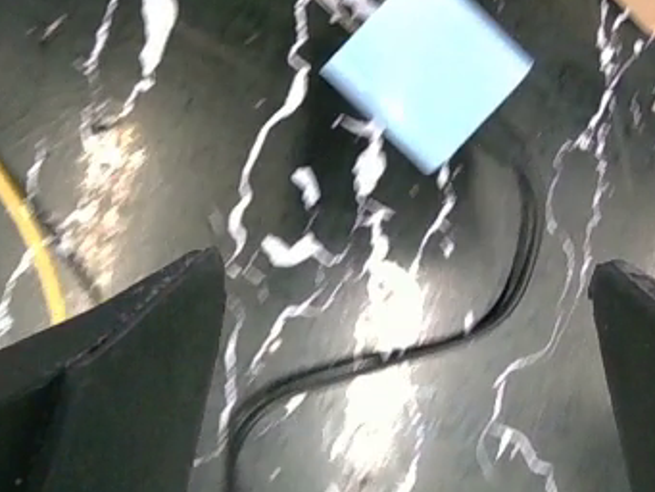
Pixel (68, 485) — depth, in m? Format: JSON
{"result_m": 0.089}
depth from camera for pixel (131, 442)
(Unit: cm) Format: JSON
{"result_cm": 10.7}
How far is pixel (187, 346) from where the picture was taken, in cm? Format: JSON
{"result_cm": 13.0}
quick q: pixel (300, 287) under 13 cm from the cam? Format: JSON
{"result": false}
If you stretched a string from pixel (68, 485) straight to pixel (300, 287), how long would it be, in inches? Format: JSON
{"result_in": 5.9}
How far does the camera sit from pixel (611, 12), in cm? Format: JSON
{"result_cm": 21.9}
